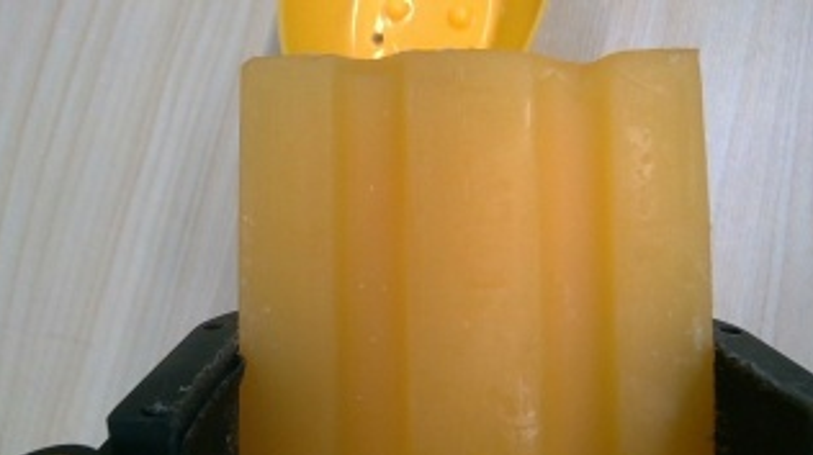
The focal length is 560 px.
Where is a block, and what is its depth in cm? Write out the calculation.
Location: (474, 335)
Opposite edges: (240, 332), (711, 332)
Size in the image = 711 - 240 = 471 px
Real size ≈ 6.7 cm
Depth = focal length × real size / size in the image = 560 × 6.7 / 471 = 8.0 cm
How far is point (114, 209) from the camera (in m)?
0.213
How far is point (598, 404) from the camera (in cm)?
7.9
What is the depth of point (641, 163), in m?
0.079
